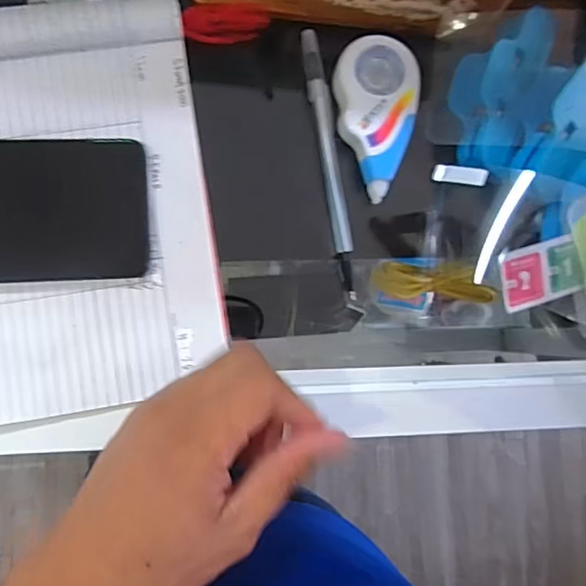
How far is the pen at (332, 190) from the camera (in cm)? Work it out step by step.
Opposite edges: (308, 27), (358, 320)
Physical span parallel to the image plane ≈ 17.0 cm
Apparent span = sqrt((358 - 308)^2 + (320 - 27)^2) = 297 px
Focal length ≈ 550 px
Depth = focal length * physical span / apparent span = 550 * 17.0 / 297 = 31.5 cm
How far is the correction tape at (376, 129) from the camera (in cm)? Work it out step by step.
Opposite edges: (376, 33), (376, 204)
Physical span parallel to the image plane ≈ 9.6 cm
Apparent span = 204 - 33 = 171 px
Depth = focal length * physical span / apparent span = 550 * 9.6 / 171 = 30.9 cm
